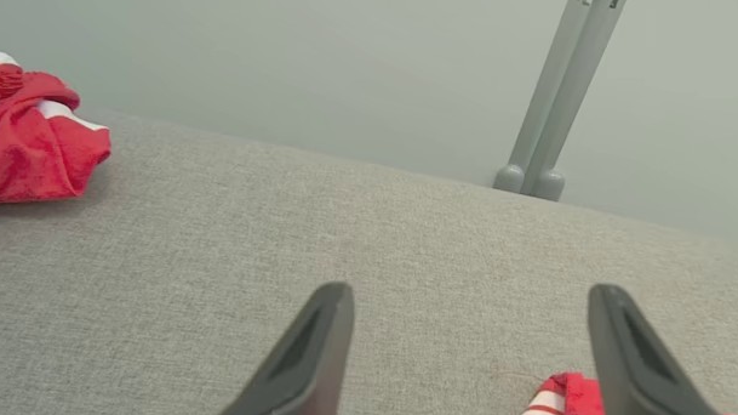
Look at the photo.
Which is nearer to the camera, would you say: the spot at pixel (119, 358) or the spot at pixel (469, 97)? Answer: the spot at pixel (119, 358)
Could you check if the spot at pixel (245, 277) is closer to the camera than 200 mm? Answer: no
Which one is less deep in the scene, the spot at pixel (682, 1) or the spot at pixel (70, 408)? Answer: the spot at pixel (70, 408)
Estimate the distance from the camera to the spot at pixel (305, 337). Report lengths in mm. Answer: 95 mm
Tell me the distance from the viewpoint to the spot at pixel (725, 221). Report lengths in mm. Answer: 753 mm
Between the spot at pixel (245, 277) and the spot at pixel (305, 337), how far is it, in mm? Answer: 217 mm
